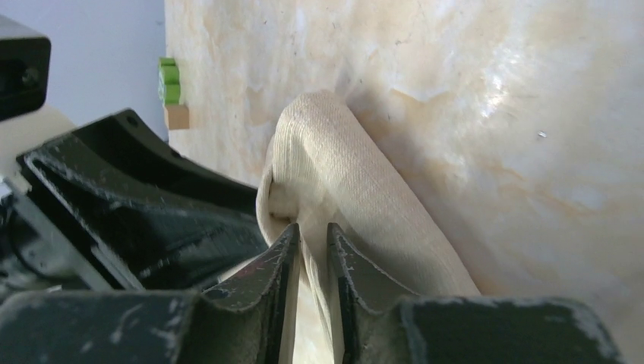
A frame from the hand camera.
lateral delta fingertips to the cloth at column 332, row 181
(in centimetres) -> right 0.8 cm
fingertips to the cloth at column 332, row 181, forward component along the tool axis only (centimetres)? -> 0.5 cm
